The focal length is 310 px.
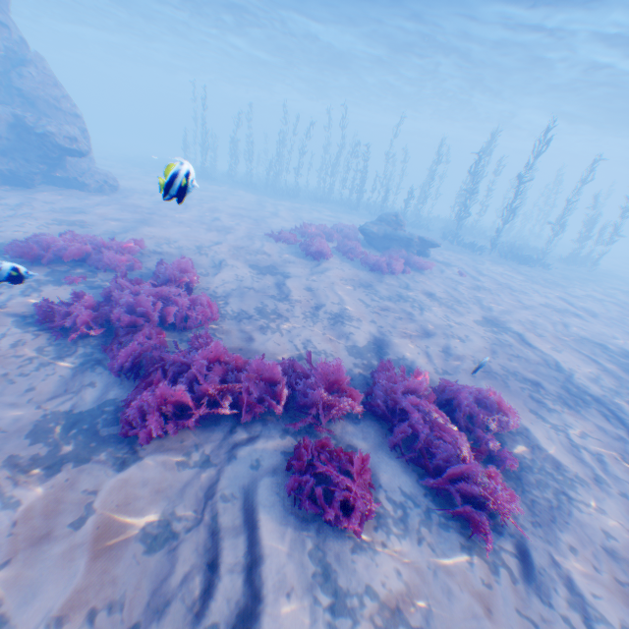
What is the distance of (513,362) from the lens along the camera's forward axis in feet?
26.5

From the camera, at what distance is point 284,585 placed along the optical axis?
3.01 m

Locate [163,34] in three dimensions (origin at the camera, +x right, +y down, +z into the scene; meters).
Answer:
(-16.53, -30.64, 34.47)

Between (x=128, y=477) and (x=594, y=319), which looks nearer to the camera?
(x=128, y=477)

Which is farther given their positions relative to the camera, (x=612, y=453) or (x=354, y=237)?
(x=354, y=237)

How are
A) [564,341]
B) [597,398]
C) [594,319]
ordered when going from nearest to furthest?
[597,398], [564,341], [594,319]

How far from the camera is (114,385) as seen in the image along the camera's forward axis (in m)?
4.87

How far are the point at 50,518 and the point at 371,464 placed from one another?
12.1 feet

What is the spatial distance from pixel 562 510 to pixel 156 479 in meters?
5.38

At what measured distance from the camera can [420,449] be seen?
459cm

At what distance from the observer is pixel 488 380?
7.03 m

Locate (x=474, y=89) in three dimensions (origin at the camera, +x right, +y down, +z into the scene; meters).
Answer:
(15.96, -22.45, 31.44)

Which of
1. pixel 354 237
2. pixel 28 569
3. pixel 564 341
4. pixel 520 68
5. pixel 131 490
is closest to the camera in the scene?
pixel 28 569

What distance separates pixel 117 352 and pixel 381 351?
5266 mm

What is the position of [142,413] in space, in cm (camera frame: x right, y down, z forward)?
(-224, 128, 409)

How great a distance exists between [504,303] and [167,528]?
13.2 m

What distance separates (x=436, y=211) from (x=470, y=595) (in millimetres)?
51982

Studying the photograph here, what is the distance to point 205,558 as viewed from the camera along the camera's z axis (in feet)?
10.1

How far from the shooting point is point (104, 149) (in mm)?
38906

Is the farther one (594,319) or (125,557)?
(594,319)

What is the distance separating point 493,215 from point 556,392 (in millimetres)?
73741

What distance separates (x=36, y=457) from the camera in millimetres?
3666

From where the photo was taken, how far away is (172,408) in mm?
4367
